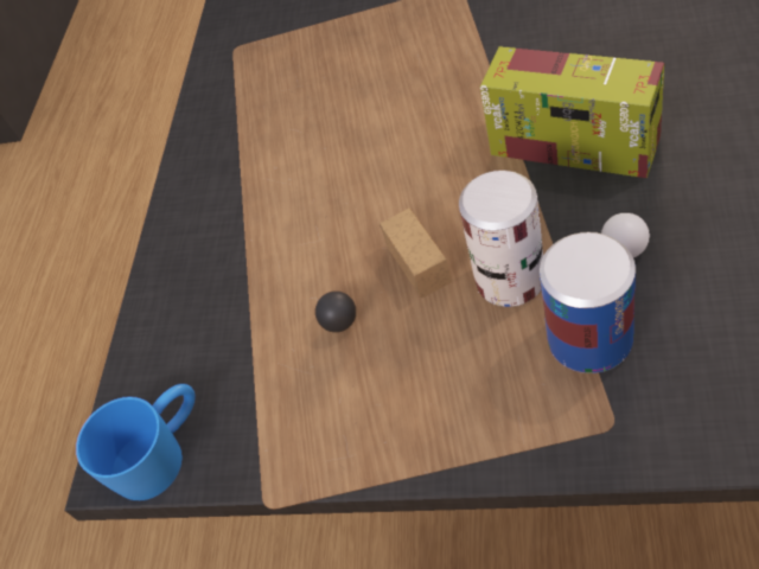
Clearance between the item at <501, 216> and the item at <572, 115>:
5 in
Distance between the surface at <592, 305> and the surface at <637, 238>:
6 in
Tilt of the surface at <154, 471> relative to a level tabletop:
86°
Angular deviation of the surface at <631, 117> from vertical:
0°
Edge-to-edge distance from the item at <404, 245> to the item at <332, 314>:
2 in
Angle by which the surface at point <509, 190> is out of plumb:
90°
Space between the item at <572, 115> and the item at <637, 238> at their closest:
3 in
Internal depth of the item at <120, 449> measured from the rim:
2 in
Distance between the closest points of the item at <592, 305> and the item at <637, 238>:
2 in
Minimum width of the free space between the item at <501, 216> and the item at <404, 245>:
1 in
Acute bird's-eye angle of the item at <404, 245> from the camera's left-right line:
64°
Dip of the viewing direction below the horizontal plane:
52°
